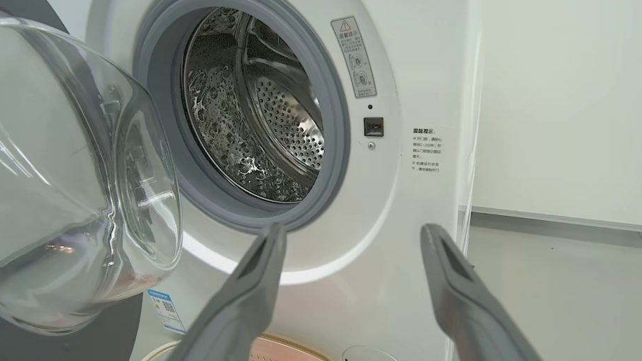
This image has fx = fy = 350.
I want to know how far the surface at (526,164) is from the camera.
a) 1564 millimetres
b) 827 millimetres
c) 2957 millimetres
b

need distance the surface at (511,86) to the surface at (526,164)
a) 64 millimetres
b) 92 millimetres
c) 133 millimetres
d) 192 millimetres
d

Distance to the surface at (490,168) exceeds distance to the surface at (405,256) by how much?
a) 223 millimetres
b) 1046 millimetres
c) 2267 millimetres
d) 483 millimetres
d

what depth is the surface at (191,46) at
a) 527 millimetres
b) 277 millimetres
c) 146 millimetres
a

